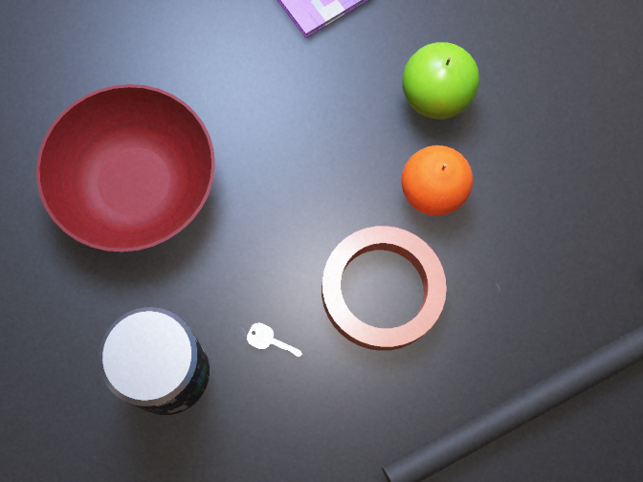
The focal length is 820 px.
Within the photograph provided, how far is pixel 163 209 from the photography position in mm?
740

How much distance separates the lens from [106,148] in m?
0.753

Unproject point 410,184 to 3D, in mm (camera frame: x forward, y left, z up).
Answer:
(715, -77, 50)

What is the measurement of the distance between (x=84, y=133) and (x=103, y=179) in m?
0.045

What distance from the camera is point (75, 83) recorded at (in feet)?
2.543

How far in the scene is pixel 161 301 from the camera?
721 millimetres

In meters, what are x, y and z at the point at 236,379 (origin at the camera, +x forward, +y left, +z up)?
(0.706, 0.074, -0.120)

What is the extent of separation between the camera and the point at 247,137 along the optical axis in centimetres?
76.7

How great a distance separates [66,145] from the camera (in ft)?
2.400

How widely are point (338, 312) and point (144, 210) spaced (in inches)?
7.90

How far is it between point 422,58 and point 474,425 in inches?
12.63

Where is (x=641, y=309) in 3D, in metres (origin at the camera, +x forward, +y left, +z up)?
(0.738, -0.283, -0.061)

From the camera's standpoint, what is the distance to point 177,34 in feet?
2.604

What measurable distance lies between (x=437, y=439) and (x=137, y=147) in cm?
37.6

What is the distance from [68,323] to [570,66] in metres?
0.531

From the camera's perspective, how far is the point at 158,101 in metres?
0.738

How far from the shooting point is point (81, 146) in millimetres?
742
